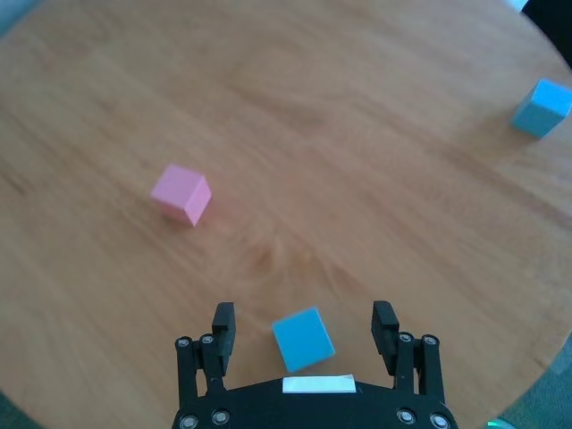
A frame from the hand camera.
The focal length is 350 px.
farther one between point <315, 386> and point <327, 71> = point <327, 71>
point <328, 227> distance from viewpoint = 0.277 m
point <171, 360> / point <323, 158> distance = 0.196 m
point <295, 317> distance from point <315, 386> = 0.113 m
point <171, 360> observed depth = 0.237 m
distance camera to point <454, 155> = 0.303 m
